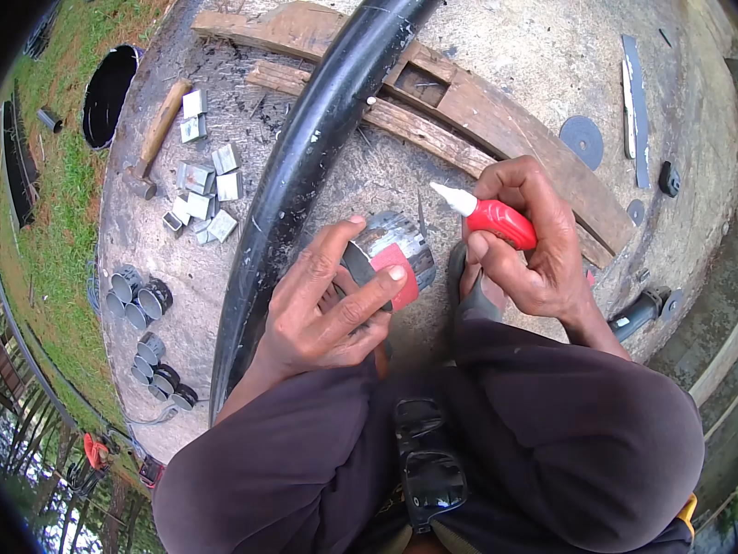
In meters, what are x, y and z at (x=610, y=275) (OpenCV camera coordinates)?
(0.490, -0.005, 0.422)

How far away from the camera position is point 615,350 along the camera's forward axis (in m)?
0.203

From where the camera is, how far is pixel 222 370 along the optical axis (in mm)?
407

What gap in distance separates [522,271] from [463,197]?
0.194 feet

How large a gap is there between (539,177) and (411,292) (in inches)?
4.89

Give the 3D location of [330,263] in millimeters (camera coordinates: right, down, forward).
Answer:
(-27, -9, 198)

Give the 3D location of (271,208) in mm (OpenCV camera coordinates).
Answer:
(-103, -71, 281)

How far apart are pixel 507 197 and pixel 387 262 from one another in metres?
0.097

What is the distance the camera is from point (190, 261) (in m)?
0.439

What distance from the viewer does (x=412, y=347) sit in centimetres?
51.1

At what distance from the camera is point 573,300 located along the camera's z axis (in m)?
0.167

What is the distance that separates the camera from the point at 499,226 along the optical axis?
160 mm

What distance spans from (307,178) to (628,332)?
2.220 ft

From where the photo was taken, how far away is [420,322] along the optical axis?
0.488m

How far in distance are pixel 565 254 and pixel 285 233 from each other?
10.44 inches

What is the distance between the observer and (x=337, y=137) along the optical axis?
25.6cm

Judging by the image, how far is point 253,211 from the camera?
0.291 metres

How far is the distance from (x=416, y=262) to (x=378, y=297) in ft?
0.148
